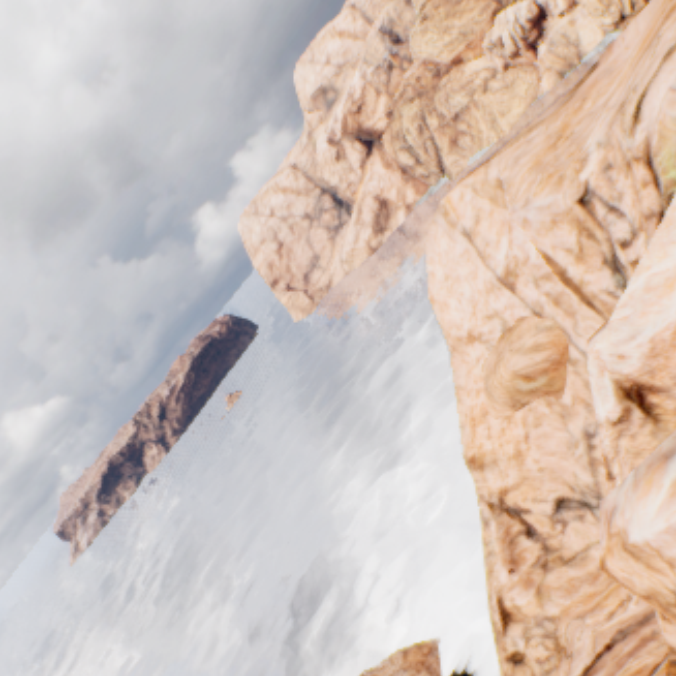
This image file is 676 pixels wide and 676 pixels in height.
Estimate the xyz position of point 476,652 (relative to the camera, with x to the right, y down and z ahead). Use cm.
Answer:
(832, 1883, 3754)

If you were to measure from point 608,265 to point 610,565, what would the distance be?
14.5 meters

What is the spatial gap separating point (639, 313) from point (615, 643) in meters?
15.9

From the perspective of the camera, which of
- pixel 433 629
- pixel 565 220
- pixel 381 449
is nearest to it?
pixel 565 220

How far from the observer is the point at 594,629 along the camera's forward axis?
26.8 m

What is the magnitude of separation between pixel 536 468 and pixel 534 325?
27.1 ft

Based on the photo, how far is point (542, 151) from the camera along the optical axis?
25.6 meters

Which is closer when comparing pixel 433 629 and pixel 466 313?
pixel 466 313

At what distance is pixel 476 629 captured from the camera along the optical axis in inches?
1536

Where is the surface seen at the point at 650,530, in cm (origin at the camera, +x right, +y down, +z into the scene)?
(388, 244, 825)

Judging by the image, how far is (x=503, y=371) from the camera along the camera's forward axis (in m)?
30.7

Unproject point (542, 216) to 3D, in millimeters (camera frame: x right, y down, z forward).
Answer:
(6891, -3887, 24194)

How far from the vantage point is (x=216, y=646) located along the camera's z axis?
222ft

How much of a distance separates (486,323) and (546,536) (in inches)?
473

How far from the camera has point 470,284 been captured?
32.7m

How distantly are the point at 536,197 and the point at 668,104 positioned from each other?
7.00 meters

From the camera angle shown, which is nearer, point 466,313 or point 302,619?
point 466,313

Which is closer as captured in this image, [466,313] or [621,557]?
[621,557]

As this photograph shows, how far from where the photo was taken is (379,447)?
71607 mm

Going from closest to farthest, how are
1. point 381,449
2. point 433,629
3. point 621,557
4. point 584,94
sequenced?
point 621,557, point 584,94, point 433,629, point 381,449

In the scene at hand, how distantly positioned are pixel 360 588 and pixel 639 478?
47674mm

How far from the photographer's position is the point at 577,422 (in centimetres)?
2995

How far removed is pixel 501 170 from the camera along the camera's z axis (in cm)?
2772
